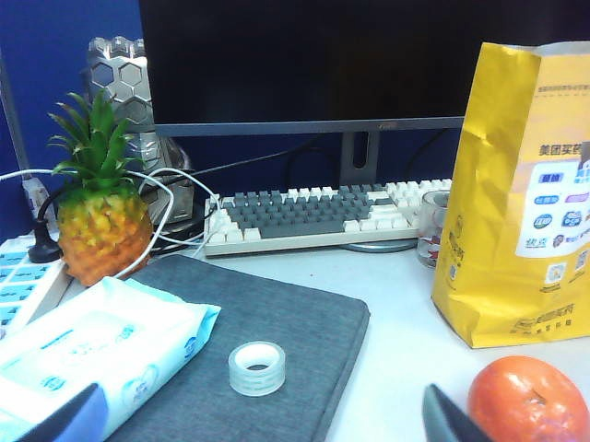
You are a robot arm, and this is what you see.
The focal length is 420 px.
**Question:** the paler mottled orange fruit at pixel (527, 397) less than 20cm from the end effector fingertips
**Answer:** No.

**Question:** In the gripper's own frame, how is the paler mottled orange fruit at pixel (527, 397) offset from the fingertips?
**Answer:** 15.2cm to the right / 14.9cm down / 11.7cm forward.

